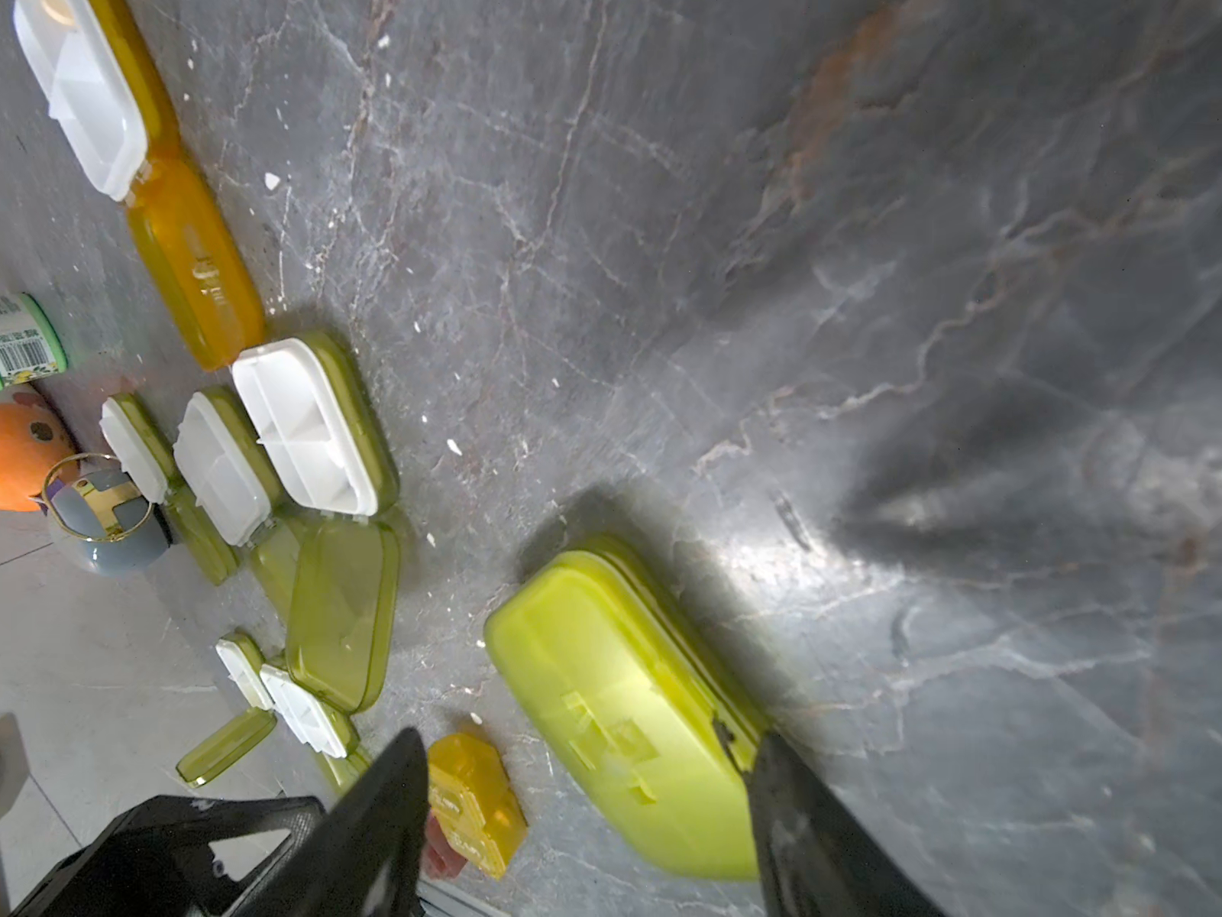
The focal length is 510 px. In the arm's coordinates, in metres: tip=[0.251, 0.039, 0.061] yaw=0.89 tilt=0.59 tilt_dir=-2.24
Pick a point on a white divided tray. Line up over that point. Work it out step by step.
White divided tray: pixel (283, 387)
Spot straight below the gripper: (716, 583)
Error right in the image ≈ -0.161 m
Error up in the image ≈ 0.024 m
Image right, in the arm's axes = (cos(yaw), sin(yaw)) = (cos(0.89), sin(0.89)) = (0.629, 0.777)
Image up, in the arm's axes = (-sin(yaw), cos(yaw)) = (-0.777, 0.629)
Move = error right * image right + error up * image up = -0.161 * (0.629, 0.777) + 0.024 * (-0.777, 0.629) = (-0.120, -0.110) m
New position = tip + move = (0.251, 0.039) + (-0.120, -0.110) = (0.131, -0.071) m
Length of the move = sqrt((-0.120)^2 + (-0.110)^2) = 0.163 m
Lined up before moving (within 0.02 m)? 0.163 >= 0.02, so no
